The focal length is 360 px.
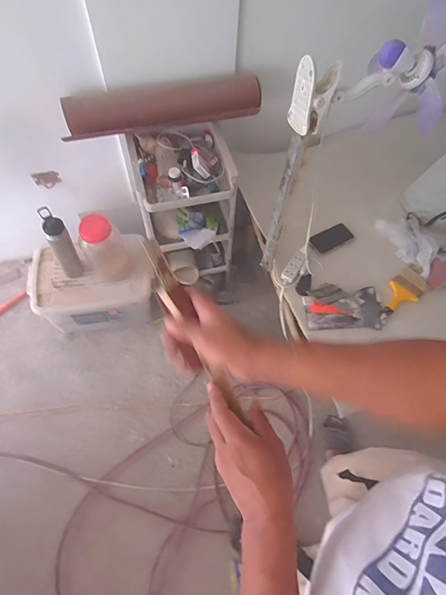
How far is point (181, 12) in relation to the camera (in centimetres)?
101.7

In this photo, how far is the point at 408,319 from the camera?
3.766ft

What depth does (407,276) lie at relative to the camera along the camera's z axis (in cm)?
121.5

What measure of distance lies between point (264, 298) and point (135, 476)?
2.971 feet

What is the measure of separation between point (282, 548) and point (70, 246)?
1242mm

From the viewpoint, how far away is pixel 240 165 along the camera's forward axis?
1.37 metres

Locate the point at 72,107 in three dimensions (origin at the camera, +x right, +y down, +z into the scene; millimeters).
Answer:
(-456, -576, 1099)

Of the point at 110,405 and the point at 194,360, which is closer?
the point at 194,360

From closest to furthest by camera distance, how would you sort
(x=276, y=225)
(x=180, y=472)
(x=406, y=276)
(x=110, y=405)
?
(x=276, y=225)
(x=406, y=276)
(x=180, y=472)
(x=110, y=405)

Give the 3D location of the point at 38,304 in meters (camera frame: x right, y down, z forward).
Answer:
(-0.718, 0.027, 1.407)

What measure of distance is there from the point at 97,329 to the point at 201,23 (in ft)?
4.00

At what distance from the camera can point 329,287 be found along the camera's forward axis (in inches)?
46.40

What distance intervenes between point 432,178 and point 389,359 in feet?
3.61

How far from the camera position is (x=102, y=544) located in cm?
124.7

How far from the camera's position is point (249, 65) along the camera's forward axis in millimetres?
1173

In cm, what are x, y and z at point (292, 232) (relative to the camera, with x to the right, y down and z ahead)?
(23.5, -21.9, 121.7)

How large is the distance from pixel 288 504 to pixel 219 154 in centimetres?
108.4

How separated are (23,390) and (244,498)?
4.653 ft

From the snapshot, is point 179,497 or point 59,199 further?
point 59,199

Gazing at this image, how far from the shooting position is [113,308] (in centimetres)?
151.9

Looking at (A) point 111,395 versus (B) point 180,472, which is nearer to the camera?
(B) point 180,472

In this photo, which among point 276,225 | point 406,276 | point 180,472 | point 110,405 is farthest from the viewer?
point 110,405

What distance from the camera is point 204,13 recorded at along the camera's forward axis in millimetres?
1024
